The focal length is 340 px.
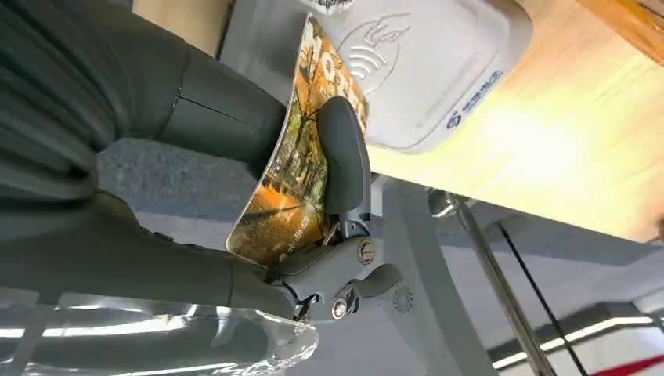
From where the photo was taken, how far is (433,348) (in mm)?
1047

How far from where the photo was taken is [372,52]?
133 mm

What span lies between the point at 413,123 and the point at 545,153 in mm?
145

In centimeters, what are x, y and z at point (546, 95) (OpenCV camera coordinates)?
(13.0, -5.7, 20.3)

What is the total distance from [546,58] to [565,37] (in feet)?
0.039

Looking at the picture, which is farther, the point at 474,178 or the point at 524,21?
the point at 474,178

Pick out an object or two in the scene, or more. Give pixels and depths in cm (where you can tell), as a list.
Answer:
- sensor (427, 66): 14.3 cm
- card (294, 184)

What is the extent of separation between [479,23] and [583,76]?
0.359 ft

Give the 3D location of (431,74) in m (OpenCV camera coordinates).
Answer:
(0.043, -0.050, 0.147)

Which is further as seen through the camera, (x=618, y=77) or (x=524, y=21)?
(x=618, y=77)

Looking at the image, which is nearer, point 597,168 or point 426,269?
point 597,168

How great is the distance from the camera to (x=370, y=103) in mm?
151

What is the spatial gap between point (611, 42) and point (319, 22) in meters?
0.168

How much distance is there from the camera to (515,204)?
0.305 metres

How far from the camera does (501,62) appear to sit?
5.95 inches

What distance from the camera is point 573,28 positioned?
0.555ft

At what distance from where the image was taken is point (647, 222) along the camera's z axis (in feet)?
1.353

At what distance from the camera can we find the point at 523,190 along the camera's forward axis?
289 millimetres
